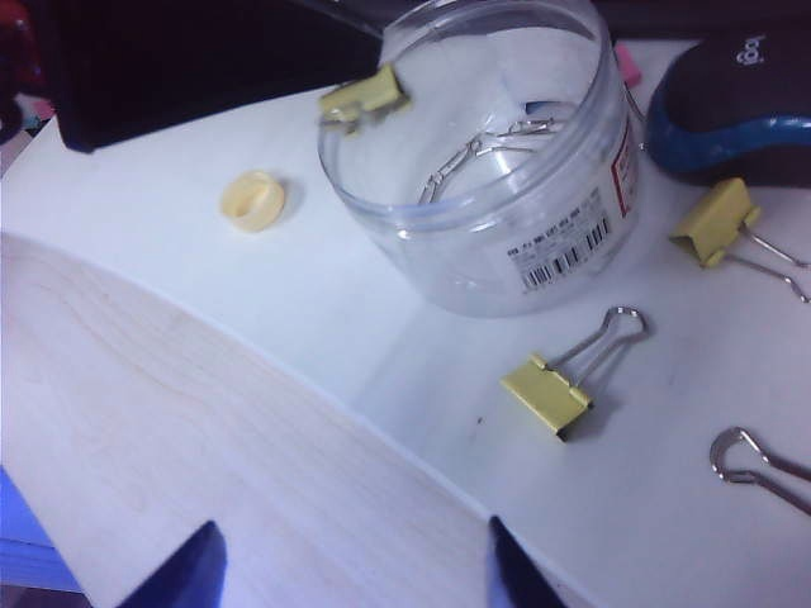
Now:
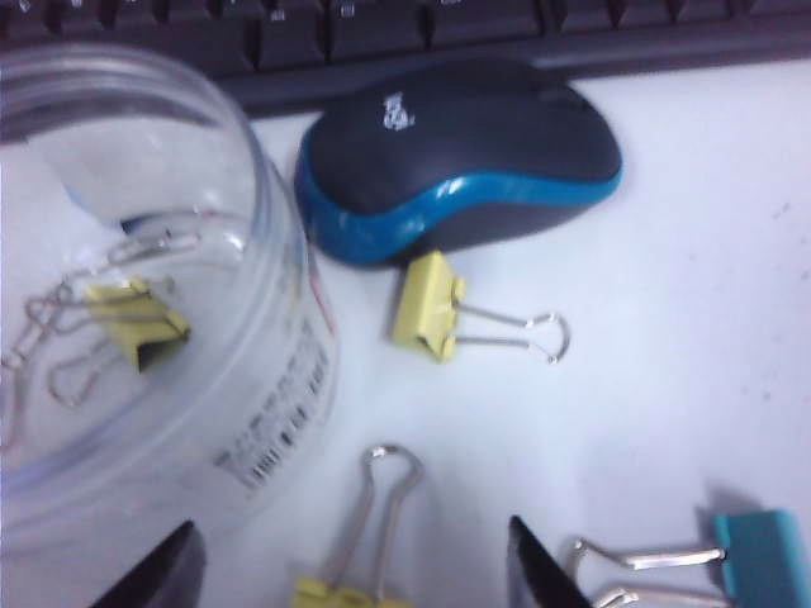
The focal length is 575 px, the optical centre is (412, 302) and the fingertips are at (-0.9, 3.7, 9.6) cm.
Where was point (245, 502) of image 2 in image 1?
[521, 293]
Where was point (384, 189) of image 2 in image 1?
[713, 114]
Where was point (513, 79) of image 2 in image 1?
out of view
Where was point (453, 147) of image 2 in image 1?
[786, 90]
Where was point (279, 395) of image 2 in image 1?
[559, 230]
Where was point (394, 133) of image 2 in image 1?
[742, 67]
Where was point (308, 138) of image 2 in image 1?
[675, 61]
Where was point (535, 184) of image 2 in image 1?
out of view
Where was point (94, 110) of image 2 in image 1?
[526, 19]
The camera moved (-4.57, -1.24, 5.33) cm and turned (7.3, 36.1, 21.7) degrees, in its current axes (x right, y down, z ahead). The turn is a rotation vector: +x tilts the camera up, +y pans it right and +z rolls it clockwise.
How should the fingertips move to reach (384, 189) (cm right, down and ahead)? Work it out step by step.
Match in image 1: (713, 114)
Lens distortion: small
Without the rotation = (713, 114) rotated by (-7.3, -36.1, -21.7) degrees = (264, 182)
Parallax in x = 264 - 384 = -120 px
Pixels from centre = 264 - 412 = -148 px
Depth = (focal length * move right - pixels from centre * move ahead) / parallax = (575 * (-4.57) - (-148) * 5.33) / (-120) = (-2627.75 - (-788.84)) / (-120) = -1838.91 / (-120) = 15.3 cm
Right of the camera = (x - centre x) * depth / focal length = (384 - 412) * 15.3 / 575 = -0.7 cm
Down from the camera = (y - centre y) * depth / focal length = (189 - 302) * 15.3 / 575 = -3.0 cm
From the fingertips = (right, down, depth) - fingertips = (-0.7, -3.0, 15.3) - (-0.9, 3.7, 9.6) = (0.2, -6.7, 5.7) cm
Between the fingers? no
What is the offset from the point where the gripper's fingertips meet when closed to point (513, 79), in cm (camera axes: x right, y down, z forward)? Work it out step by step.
Match in image 1: out of view, so can't triangulate
Estimated depth: about 16.8 cm
Right of the camera = (x - centre x) * depth / focal length = (513 - 412) * 16.8 / 575 = 3.0 cm
Down from the camera = (y - centre y) * depth / focal length = (79 - 302) * 16.8 / 575 = -6.5 cm
From the fingertips = (right, down, depth) - fingertips = (3.0, -6.5, 16.8) - (-0.9, 3.7, 9.6) = (3.9, -10.2, 7.2) cm
Between the fingers? no
